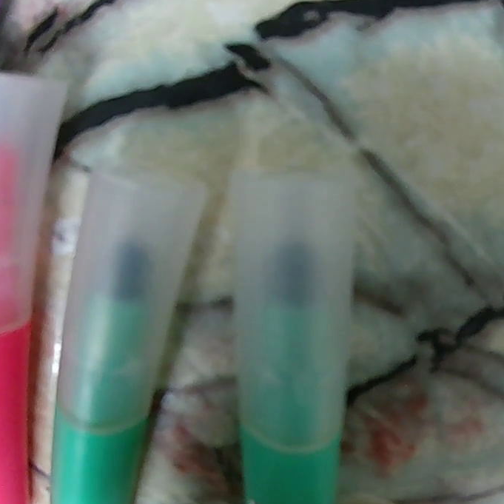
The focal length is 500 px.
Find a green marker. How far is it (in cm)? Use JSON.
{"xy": [294, 220], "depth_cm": 5.9}
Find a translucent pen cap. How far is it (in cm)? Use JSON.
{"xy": [8, 115], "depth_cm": 5.3}
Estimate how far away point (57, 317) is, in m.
0.07
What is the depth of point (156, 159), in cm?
6.5
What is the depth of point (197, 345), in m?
0.07
